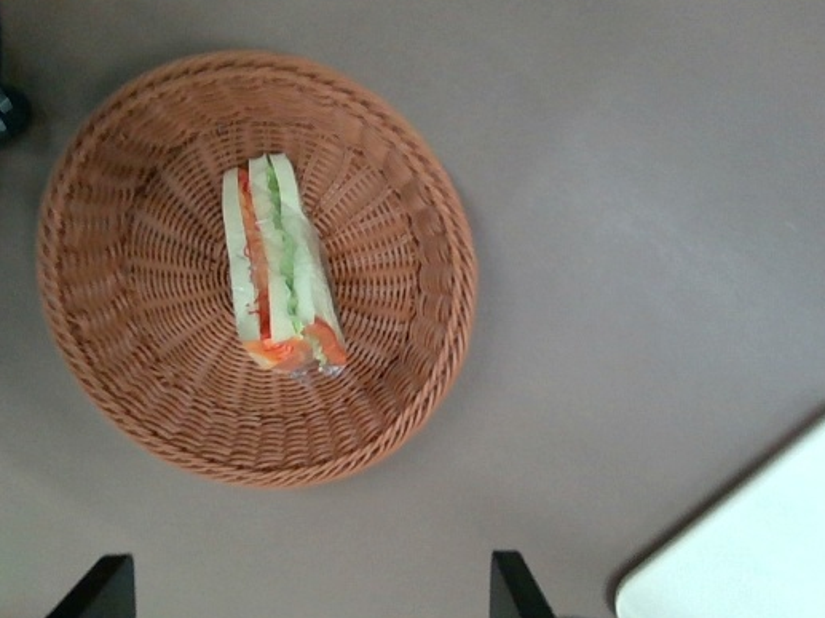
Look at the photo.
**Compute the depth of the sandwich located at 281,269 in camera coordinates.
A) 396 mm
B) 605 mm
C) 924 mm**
A) 396 mm

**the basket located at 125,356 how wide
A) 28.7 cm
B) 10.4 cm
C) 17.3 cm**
A) 28.7 cm

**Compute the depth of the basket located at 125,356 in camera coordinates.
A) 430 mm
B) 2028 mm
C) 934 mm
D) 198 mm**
A) 430 mm

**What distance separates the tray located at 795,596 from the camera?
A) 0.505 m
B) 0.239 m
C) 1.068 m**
A) 0.505 m

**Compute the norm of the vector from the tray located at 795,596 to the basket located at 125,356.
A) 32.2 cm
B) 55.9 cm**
B) 55.9 cm

